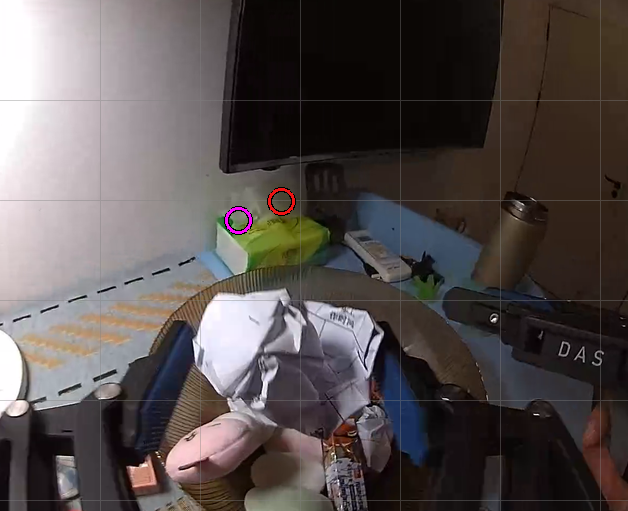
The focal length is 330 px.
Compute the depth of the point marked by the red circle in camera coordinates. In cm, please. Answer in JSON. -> {"value_cm": 46.5}
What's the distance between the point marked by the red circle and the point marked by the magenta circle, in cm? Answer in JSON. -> {"value_cm": 7.6}
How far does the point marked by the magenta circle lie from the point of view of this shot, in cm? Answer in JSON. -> {"value_cm": 41.8}
